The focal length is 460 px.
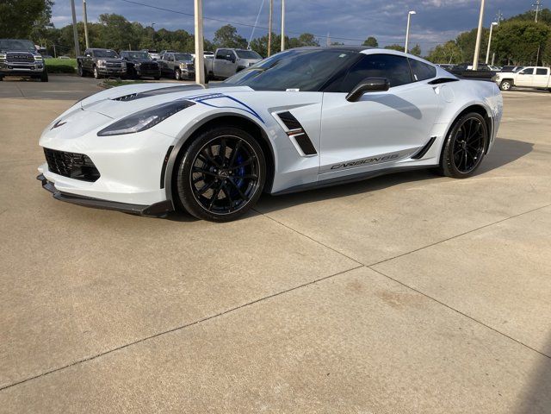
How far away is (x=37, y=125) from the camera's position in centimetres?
782

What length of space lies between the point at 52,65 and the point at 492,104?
98.9 ft

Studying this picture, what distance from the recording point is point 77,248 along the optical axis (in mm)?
3102

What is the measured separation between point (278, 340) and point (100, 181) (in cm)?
186

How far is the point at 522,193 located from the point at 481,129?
3.07 ft

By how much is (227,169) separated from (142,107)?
80 cm

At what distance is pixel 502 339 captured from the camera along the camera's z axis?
228 centimetres

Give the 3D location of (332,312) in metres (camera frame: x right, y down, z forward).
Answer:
(0.31, 0.57, 2.46)

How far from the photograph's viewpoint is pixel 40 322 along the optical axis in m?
2.27

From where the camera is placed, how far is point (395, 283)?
2811 mm

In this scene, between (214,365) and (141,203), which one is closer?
(214,365)

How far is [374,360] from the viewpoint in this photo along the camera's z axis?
207 centimetres

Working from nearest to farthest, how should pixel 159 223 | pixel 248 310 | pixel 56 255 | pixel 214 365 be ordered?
pixel 214 365, pixel 248 310, pixel 56 255, pixel 159 223

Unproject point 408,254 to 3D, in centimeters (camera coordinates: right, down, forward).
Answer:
(95, 33, 324)

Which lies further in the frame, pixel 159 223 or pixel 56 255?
pixel 159 223

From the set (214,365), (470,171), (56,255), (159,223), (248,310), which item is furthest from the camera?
(470,171)

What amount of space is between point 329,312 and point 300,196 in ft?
7.07

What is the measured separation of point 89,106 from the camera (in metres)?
3.98

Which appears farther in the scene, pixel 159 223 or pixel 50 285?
pixel 159 223

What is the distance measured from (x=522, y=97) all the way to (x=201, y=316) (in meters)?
26.6

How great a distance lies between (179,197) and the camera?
3396 millimetres

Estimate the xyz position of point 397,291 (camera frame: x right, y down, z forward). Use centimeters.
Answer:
(72, 50, 271)

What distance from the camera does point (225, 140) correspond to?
3.52 meters
